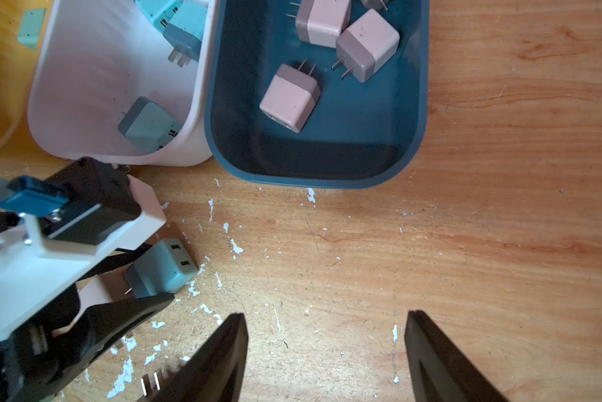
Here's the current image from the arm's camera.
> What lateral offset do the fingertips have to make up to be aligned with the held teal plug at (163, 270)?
Left by 146 mm.
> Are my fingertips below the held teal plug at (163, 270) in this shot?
Yes.
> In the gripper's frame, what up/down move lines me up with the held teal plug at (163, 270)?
Down by 70 mm.
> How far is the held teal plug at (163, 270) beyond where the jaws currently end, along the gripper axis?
98 mm.
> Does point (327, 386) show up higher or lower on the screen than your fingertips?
Lower.
